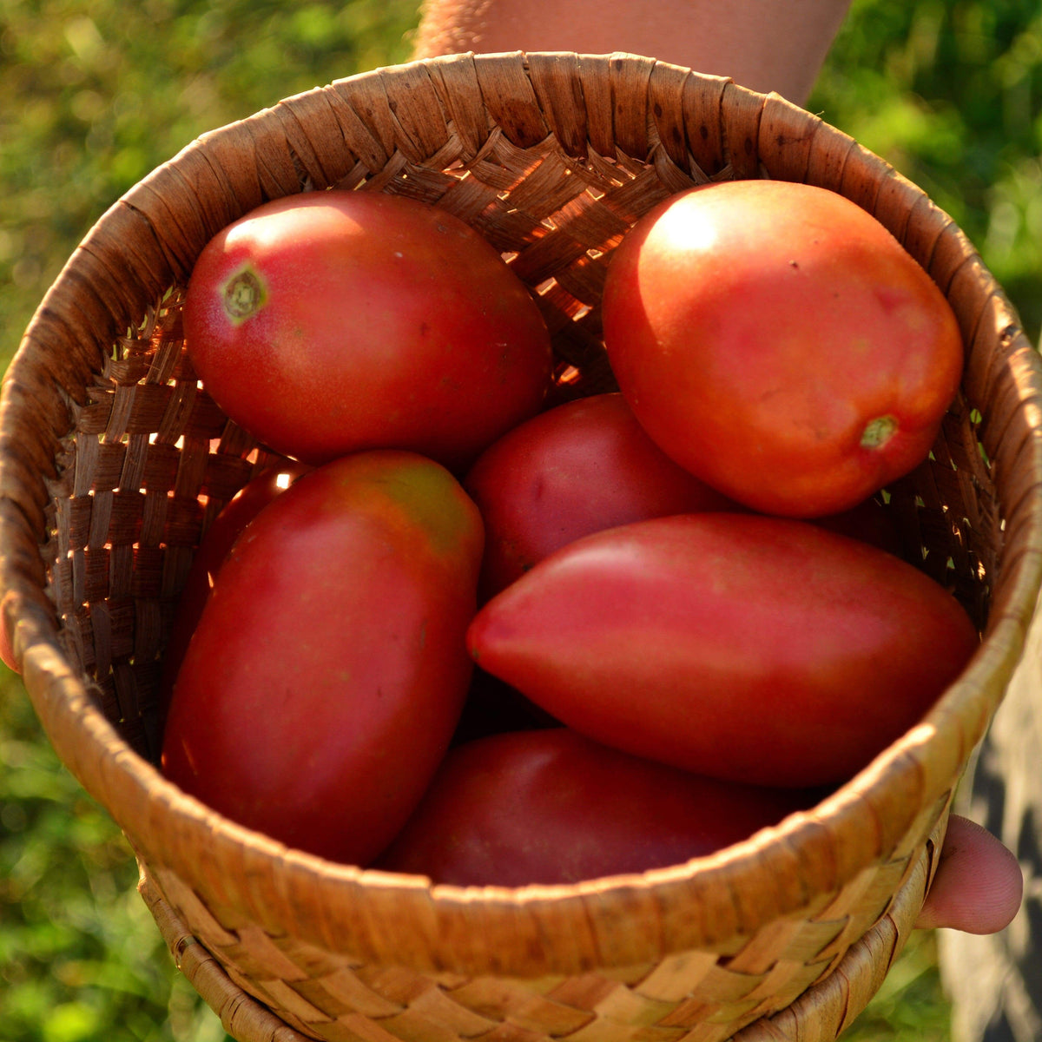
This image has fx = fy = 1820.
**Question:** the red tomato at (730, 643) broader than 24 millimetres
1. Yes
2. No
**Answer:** 1. Yes

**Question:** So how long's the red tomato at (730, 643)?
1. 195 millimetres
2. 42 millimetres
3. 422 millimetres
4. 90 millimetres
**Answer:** 4. 90 millimetres

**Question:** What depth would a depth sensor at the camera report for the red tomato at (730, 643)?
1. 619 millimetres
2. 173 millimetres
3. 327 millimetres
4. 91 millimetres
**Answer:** 3. 327 millimetres

